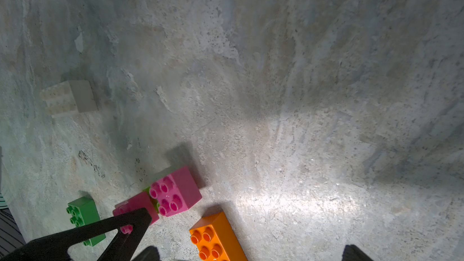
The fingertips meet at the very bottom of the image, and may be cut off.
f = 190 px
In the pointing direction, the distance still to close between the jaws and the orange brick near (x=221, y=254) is 0.048 m.
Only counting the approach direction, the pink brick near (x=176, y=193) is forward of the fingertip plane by 0.063 m.
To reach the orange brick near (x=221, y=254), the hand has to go left.
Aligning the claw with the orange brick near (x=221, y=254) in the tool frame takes 0.024 m left and 0.065 m down.
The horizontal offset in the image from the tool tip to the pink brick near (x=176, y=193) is 0.060 m left.
